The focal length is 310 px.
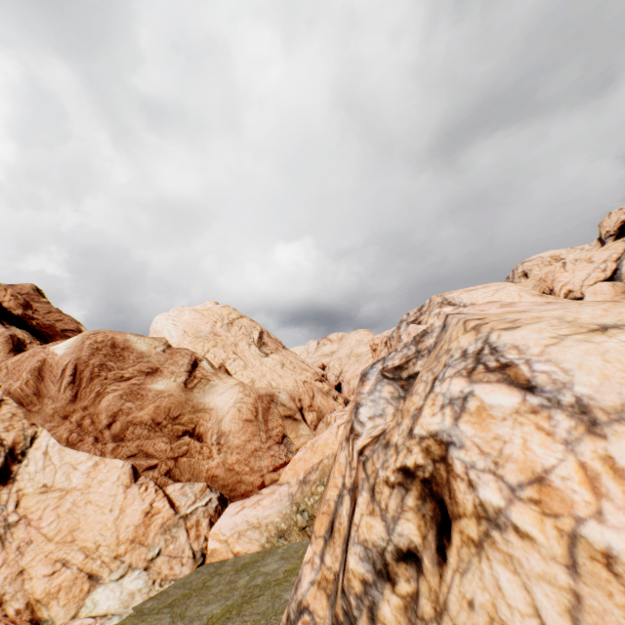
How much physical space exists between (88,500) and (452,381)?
60.8 feet

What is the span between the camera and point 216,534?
15.9 meters

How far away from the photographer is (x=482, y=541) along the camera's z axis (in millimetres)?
4348

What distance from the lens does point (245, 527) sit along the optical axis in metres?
15.6

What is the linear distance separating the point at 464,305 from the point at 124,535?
28.6 m

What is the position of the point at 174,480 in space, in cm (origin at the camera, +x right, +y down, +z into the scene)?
(-804, 980, 1819)

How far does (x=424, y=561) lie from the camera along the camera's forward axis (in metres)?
5.16

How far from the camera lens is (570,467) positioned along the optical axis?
13.0ft

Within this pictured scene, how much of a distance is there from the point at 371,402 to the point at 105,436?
1657 centimetres

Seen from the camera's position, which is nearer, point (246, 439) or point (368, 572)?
point (368, 572)

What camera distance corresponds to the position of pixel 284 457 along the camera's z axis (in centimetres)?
2102

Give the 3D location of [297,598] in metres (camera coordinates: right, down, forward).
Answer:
(-0.37, 6.91, 7.55)

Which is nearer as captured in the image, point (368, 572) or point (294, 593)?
point (368, 572)

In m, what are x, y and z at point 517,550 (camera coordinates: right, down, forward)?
(2.60, 3.02, 3.97)

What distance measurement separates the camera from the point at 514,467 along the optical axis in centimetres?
438

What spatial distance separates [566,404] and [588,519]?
54.1 inches

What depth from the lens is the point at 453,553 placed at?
4.69m

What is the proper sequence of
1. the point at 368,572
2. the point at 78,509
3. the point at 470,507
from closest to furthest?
1. the point at 470,507
2. the point at 368,572
3. the point at 78,509

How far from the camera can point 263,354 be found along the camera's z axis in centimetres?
2981

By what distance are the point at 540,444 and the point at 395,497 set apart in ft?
8.98

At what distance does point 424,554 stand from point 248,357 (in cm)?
2479

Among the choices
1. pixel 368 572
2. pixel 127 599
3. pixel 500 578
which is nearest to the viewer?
pixel 500 578

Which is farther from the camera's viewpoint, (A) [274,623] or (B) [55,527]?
(B) [55,527]
